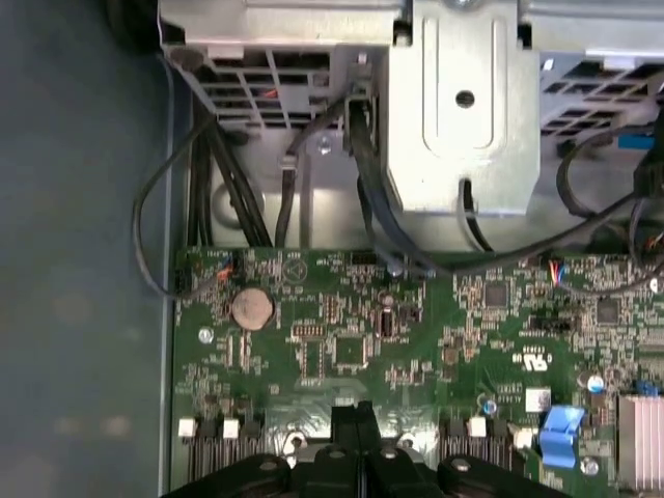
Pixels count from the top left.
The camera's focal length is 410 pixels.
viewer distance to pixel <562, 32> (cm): 13.1
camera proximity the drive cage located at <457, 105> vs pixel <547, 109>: drive cage located at <457, 105>
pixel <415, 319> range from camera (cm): 20.6
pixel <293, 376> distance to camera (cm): 20.6
